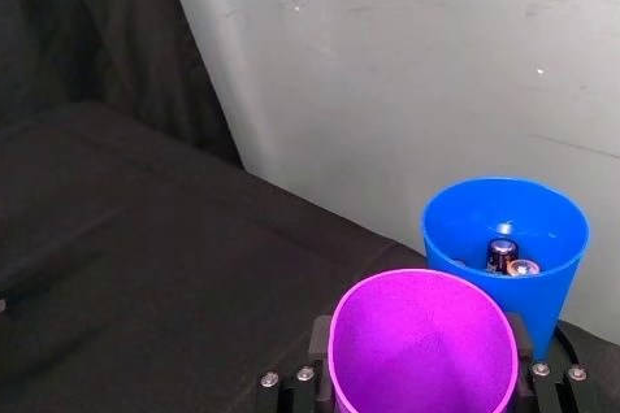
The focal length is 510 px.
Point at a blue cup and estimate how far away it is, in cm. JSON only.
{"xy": [476, 211], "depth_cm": 23.9}
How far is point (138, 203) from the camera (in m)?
0.534
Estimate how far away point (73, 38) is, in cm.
77.5
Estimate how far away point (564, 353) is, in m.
0.253
